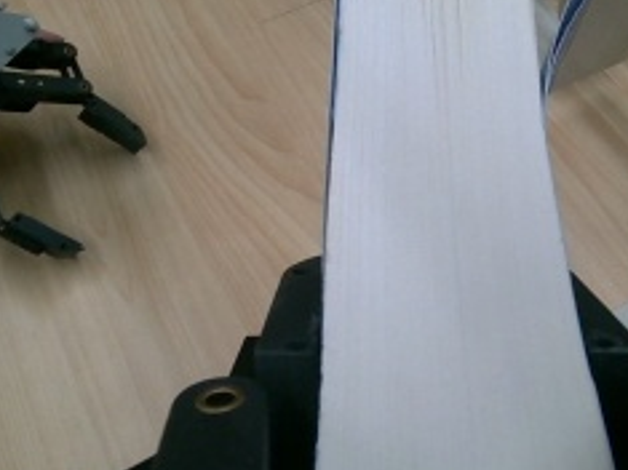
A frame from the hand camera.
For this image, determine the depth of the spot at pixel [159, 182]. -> 38.6 cm.
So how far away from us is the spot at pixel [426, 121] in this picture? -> 8.6 cm.
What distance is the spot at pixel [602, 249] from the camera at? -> 34.2 cm.
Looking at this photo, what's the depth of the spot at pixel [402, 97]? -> 8.7 cm.
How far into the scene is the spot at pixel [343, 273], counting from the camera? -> 7.8 cm.
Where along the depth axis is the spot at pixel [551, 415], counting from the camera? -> 6.6 cm.
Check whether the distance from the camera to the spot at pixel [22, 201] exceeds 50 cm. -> No.
